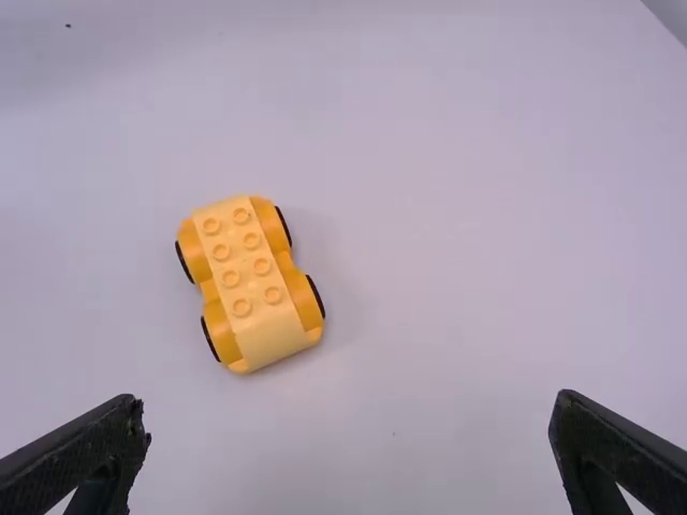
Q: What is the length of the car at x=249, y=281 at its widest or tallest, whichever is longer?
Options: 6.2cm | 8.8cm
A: 8.8cm
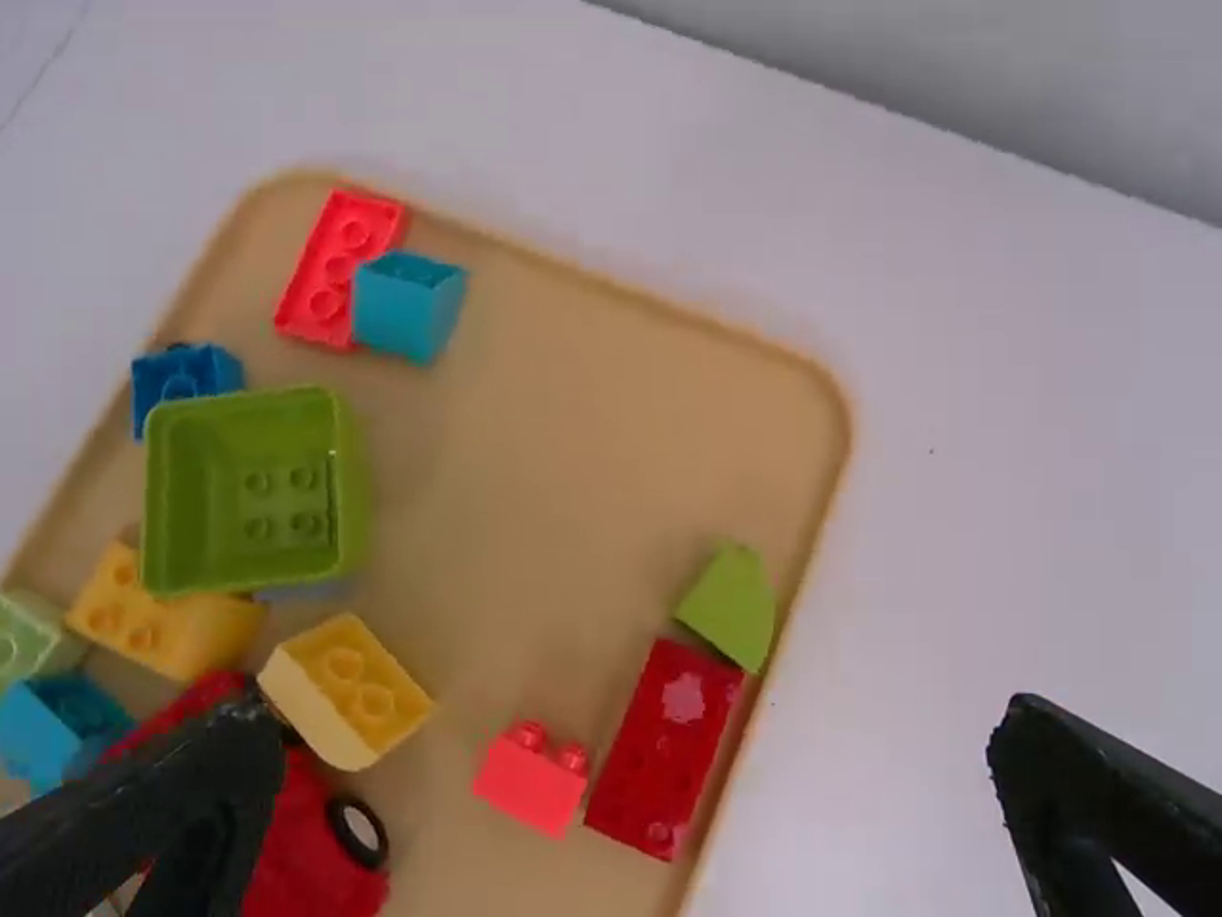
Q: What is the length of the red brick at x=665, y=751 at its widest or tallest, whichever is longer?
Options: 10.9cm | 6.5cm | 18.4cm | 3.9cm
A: 6.5cm
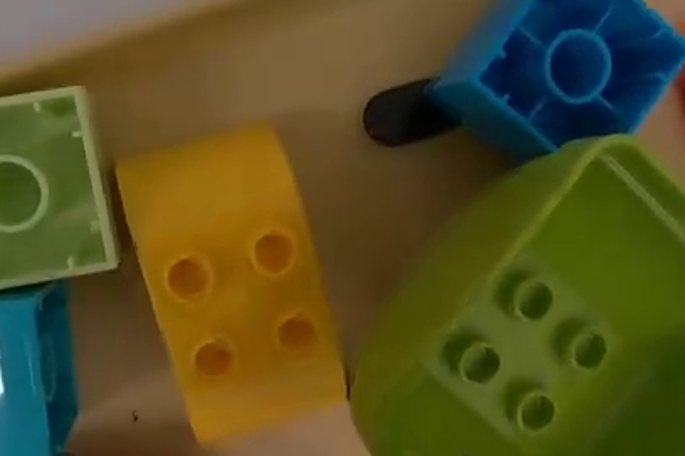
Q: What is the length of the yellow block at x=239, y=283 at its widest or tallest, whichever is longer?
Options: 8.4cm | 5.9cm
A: 5.9cm
